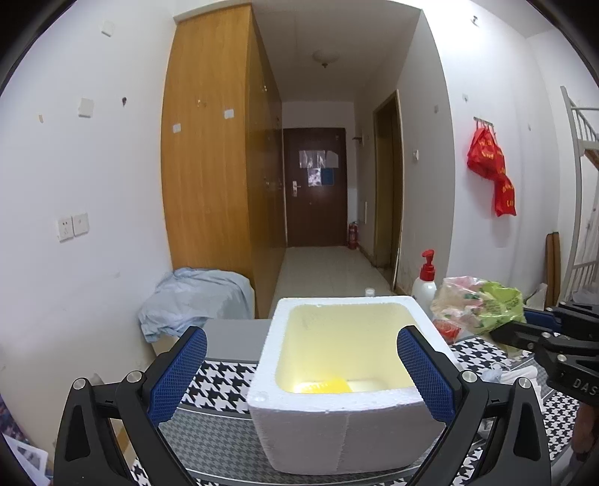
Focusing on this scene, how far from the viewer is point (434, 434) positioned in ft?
0.476

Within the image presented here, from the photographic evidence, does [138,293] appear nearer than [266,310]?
Yes

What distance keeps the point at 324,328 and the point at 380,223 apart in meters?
2.688

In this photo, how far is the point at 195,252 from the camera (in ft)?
4.577

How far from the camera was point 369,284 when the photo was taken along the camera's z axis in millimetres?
2454

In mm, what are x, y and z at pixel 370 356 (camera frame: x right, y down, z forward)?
(98, 138, 299)

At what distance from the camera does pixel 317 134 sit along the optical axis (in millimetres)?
3399

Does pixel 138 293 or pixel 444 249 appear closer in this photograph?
pixel 138 293

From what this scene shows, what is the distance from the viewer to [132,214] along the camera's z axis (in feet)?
3.213

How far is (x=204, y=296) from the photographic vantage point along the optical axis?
44.98 inches

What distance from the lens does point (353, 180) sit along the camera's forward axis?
142.99 inches

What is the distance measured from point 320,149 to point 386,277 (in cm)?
232.2

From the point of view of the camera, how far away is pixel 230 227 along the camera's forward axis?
1343 mm

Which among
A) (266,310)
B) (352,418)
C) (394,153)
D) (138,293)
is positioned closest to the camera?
(352,418)

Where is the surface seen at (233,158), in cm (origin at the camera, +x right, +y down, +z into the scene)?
(-39.6, -59.2, 121.3)

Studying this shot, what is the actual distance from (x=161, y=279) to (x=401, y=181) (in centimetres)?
214.7

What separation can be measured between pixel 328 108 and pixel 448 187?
295.4cm

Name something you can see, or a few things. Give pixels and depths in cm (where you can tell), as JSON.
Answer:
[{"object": "white foam box", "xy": [337, 440], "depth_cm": 14.4}, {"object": "yellow foam net", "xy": [325, 385]}]
